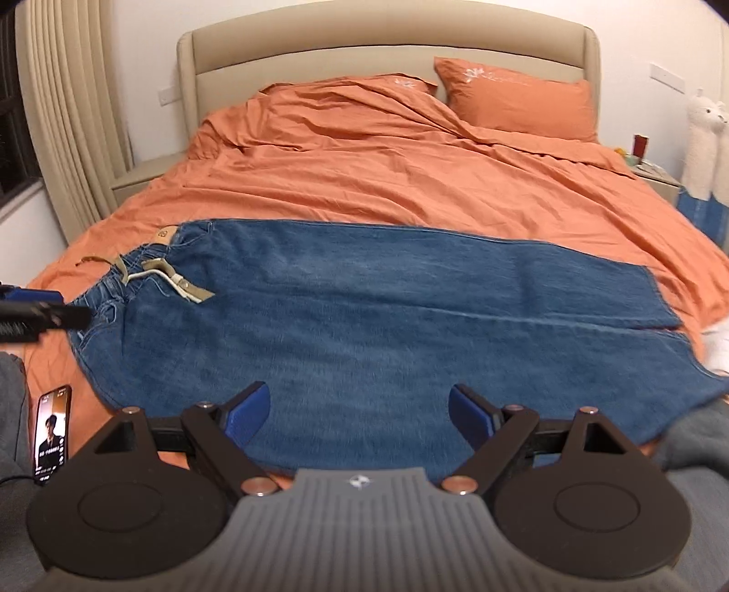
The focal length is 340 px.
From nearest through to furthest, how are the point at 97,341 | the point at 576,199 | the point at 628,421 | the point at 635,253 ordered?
the point at 628,421, the point at 97,341, the point at 635,253, the point at 576,199

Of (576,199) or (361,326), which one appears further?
(576,199)

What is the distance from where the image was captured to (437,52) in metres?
1.108

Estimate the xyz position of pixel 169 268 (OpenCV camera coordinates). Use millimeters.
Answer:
(-323, -62, 502)

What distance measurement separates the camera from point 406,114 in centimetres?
98.6

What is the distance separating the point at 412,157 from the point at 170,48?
149.2cm

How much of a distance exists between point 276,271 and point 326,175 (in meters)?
0.366

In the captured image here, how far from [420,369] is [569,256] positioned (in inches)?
13.88

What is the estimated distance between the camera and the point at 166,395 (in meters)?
0.333

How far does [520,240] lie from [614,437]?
0.530m

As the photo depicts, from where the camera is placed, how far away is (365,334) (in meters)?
0.385

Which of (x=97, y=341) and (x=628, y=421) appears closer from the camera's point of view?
(x=628, y=421)

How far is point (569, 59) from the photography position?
1019 mm

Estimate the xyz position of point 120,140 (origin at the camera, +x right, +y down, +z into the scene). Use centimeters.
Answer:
(-134.6, -91.9, 136.8)

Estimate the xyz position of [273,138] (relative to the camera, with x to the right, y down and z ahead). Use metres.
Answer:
(-0.294, -0.553, 1.002)

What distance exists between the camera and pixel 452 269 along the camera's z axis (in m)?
0.495

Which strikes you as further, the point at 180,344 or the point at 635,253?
the point at 635,253

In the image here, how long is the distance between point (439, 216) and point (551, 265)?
0.221 metres

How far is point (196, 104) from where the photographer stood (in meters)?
1.280

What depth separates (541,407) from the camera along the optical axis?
0.298 m

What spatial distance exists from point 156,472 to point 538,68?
66.69 inches

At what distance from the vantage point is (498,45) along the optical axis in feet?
3.459

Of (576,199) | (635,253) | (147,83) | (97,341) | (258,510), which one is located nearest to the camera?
(258,510)
